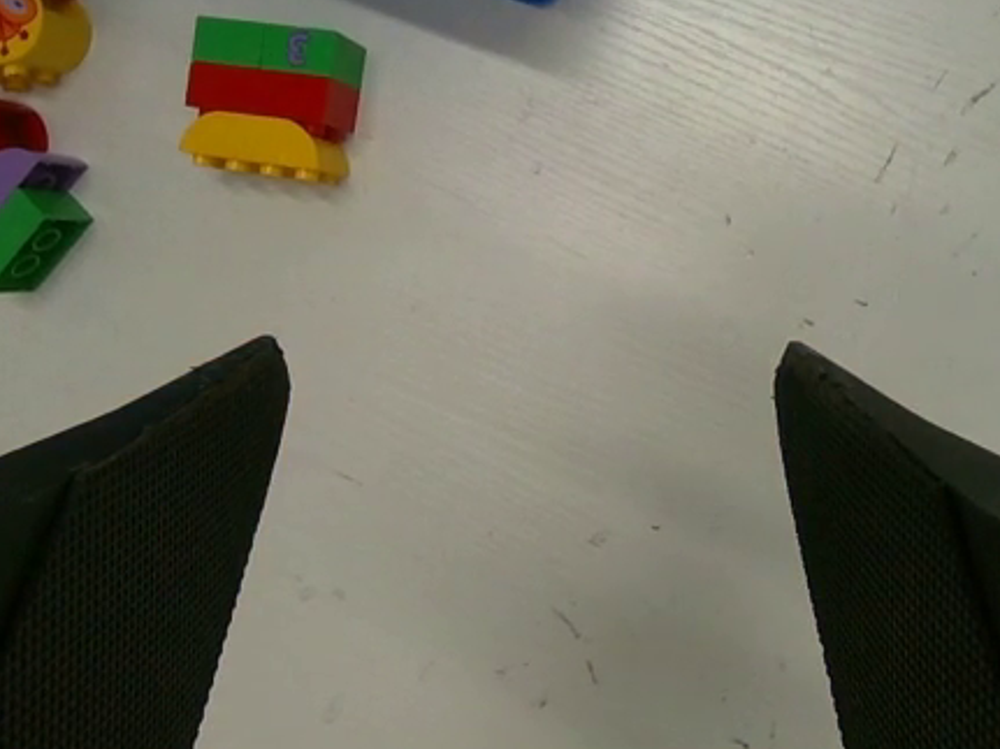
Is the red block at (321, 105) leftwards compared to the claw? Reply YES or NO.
YES

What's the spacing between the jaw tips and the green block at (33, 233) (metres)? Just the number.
0.336

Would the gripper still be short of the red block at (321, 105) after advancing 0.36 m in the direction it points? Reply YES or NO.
NO

